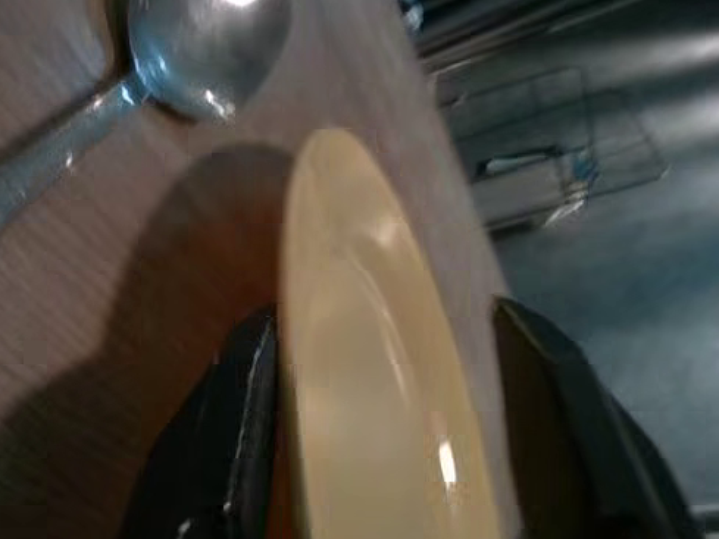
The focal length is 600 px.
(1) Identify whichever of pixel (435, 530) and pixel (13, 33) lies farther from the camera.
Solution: pixel (435, 530)
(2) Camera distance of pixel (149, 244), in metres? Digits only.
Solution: 0.118
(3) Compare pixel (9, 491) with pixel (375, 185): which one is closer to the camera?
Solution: pixel (9, 491)
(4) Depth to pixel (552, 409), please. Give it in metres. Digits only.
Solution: 0.081
